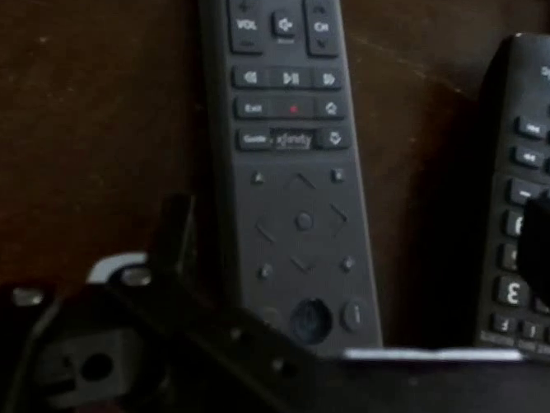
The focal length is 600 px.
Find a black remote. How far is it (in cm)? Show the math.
Position in the image: (290, 199)
Endpoints: (214, 162), (356, 144)
Span in pixels = √((356 − 214)² + (162 − 144)²) = 143 px
Real span ≈ 4.3 cm
Depth = focal length × real span ÷ span in pixels = 600 × 4.3 ÷ 143 = 18.0 cm
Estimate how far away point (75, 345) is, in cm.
11.1
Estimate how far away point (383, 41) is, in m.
0.215
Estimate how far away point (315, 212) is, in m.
0.173
